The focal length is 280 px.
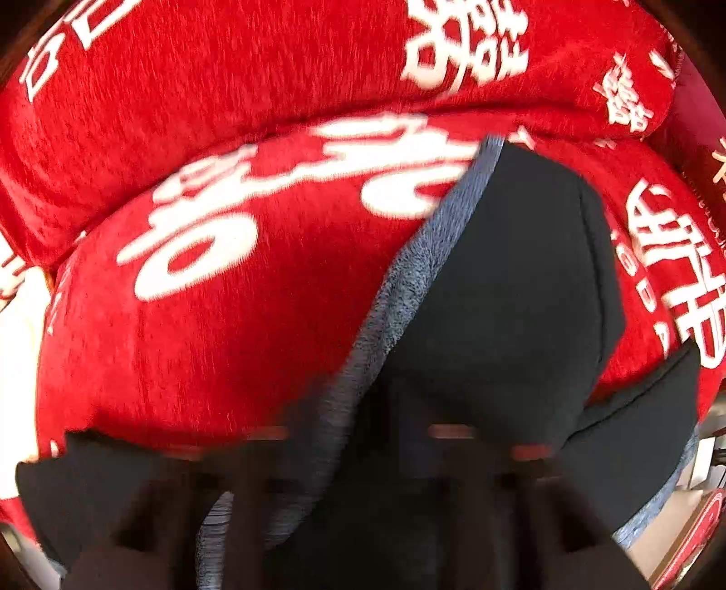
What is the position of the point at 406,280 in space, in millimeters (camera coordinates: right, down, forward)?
(26, -15, 142)

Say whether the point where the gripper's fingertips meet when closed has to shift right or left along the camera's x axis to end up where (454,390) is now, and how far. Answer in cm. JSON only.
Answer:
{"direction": "right", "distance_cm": 4.5}

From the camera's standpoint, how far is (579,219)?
0.526 feet

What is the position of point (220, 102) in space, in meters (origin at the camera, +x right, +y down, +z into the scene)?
(-0.124, -0.189, 0.181)

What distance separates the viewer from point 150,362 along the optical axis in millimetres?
161

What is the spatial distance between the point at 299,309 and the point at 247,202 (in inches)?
4.58

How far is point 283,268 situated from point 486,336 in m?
0.131

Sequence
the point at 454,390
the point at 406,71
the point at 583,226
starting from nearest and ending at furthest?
the point at 454,390
the point at 583,226
the point at 406,71

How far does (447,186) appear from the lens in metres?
0.202

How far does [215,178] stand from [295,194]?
111 mm

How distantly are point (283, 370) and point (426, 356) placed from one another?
0.079 meters

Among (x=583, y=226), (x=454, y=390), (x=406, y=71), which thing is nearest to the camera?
(x=454, y=390)

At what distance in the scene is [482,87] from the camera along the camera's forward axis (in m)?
0.217

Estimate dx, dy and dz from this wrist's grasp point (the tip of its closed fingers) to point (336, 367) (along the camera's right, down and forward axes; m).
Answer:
(-0.011, -0.005, 0.020)

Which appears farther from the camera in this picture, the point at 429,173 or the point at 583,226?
the point at 429,173

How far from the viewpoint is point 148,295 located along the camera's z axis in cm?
18.6

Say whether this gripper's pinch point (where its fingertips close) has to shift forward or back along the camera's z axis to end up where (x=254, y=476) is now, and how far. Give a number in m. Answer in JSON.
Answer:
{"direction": "back", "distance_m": 0.072}

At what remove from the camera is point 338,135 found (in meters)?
0.243

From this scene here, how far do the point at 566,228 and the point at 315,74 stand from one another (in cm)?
24.7

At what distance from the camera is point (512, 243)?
154 mm

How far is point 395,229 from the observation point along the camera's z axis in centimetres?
18.6

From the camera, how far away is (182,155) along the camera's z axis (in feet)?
0.710

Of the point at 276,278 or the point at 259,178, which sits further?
the point at 259,178

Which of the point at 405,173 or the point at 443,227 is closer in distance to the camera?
the point at 443,227

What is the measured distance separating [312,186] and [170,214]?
0.503 ft

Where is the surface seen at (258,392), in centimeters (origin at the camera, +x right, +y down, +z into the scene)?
(-5.6, 4.7, 14.8)

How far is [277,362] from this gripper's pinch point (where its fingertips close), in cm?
5.2
